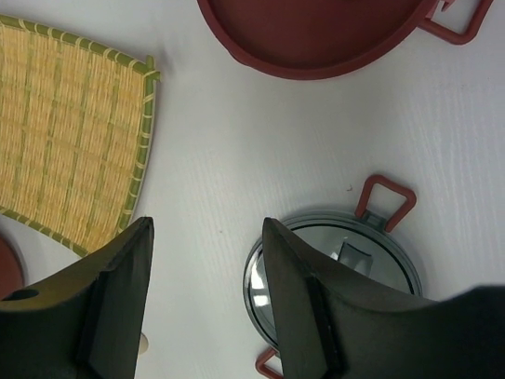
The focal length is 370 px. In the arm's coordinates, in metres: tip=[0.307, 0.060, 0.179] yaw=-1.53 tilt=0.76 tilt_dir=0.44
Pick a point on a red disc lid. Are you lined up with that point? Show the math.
Red disc lid: pixel (272, 6)
Where the gripper would land if it went straight down: (279, 165)
Error right in the picture: about 0.005 m
Error up in the picture: about 0.108 m
Picture right, in the arm's axes = (cos(yaw), sin(yaw)) = (cos(-1.53), sin(-1.53)) = (0.041, -0.999)
Picture up, in the arm's axes = (-sin(yaw), cos(yaw)) = (0.999, 0.041)
Move = error right * picture right + error up * picture up = 0.005 * (0.041, -0.999) + 0.108 * (0.999, 0.041) = (0.108, -0.001) m
New position = tip + move = (0.307, 0.060) + (0.108, -0.001) = (0.415, 0.059) m
Length of the move = sqrt(0.108^2 + (-0.001)^2) = 0.108 m
Lined up (within 0.02 m)? 0.108 >= 0.02, so no
